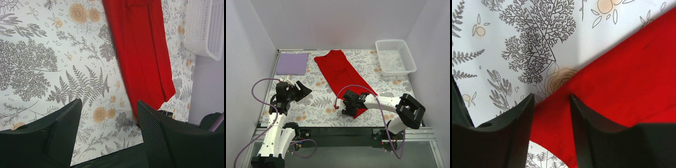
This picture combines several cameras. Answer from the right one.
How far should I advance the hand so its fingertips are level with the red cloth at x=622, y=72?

Looks like 11 mm.

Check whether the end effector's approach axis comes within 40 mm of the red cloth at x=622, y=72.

no

